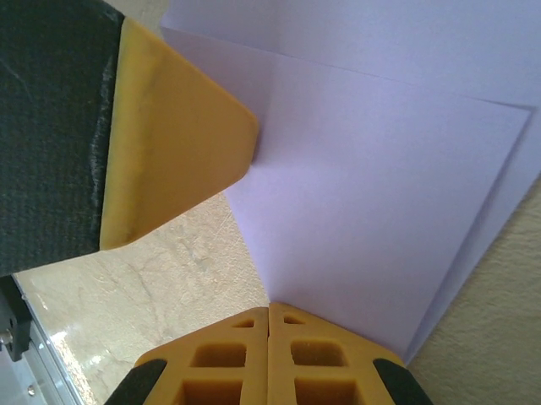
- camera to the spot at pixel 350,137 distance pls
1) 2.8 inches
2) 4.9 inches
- 1)
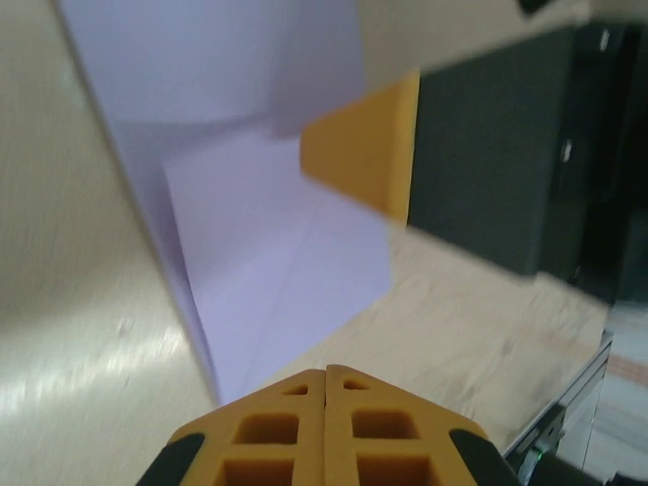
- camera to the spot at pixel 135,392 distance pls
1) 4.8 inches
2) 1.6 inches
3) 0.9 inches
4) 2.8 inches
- 1)
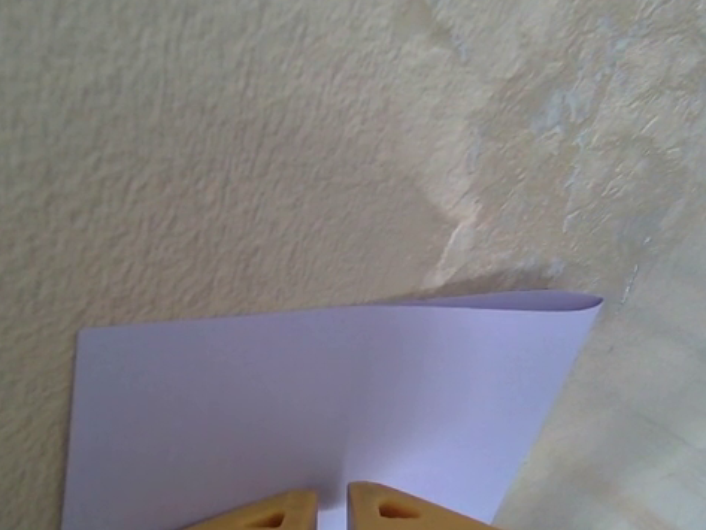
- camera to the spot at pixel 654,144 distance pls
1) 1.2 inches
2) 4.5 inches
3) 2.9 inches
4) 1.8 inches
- 2)
